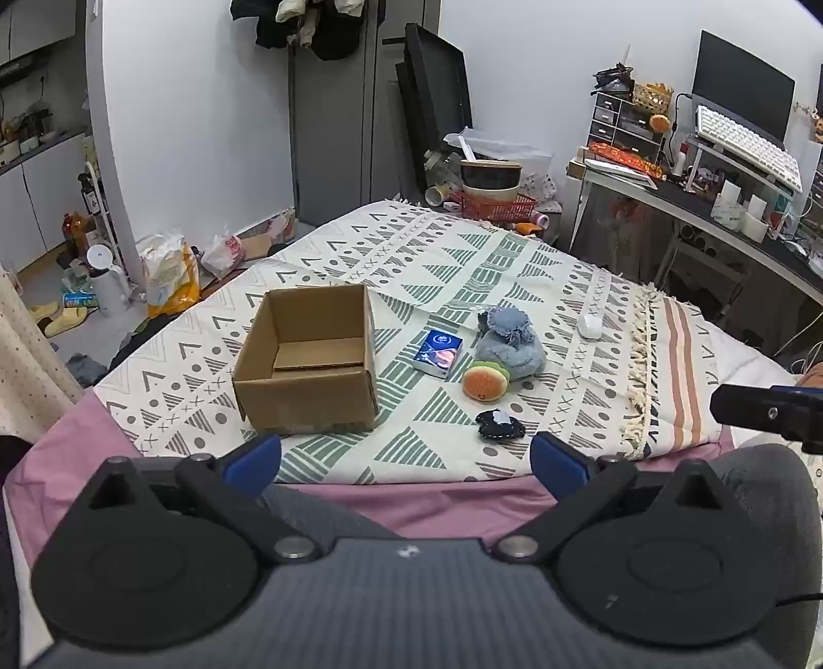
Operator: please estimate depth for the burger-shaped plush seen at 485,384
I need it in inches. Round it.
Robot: Its depth is about 20 in.
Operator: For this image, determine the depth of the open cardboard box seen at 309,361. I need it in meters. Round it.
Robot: Approximately 0.57 m.
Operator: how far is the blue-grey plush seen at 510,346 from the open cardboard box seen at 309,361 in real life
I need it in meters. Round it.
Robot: I get 0.30 m.
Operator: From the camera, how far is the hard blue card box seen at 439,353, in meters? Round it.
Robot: I'd estimate 0.55 m.
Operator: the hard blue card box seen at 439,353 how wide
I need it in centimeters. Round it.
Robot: That'd be about 6 cm.
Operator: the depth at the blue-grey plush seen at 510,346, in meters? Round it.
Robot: Its depth is about 0.51 m.
